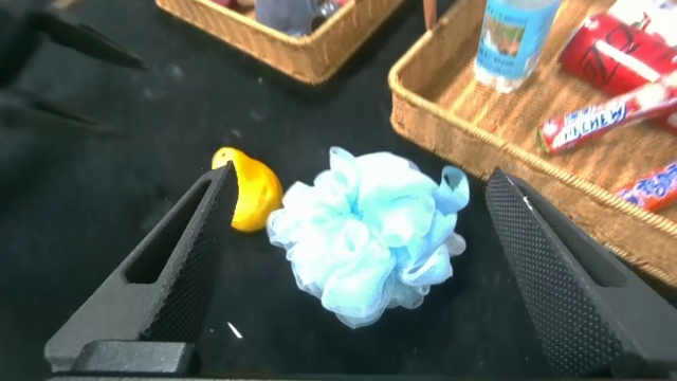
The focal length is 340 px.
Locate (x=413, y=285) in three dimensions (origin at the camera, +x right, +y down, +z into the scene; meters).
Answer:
(0.057, 0.067, 0.253)

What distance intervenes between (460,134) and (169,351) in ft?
1.01

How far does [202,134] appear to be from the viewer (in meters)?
0.44

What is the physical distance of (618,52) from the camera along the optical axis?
32.2 centimetres

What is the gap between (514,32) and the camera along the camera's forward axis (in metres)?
0.32

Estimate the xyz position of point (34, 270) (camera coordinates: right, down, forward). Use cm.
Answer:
(-35.1, 8.9, 39.5)

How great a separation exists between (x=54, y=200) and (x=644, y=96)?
65.0 centimetres

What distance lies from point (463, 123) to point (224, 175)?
9.79 inches

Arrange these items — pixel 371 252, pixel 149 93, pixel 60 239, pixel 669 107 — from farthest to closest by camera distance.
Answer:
pixel 149 93, pixel 60 239, pixel 669 107, pixel 371 252

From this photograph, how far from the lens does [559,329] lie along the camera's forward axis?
8.5cm

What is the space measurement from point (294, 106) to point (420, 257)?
271mm

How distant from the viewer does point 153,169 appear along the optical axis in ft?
1.41

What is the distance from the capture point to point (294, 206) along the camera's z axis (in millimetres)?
272

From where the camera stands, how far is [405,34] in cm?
46.0

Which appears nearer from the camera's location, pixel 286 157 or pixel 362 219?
pixel 362 219

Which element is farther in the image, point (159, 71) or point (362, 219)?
point (159, 71)

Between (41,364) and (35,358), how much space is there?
1.2 centimetres

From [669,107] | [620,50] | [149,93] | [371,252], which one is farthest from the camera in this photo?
[149,93]

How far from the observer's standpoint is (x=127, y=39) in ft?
1.86

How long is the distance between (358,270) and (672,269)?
9.83 inches

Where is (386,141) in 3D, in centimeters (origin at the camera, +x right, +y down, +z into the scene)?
(5.7, -5.9, 38.9)

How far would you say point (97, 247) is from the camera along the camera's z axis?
39.2 cm

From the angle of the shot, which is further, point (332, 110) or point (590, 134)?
point (332, 110)
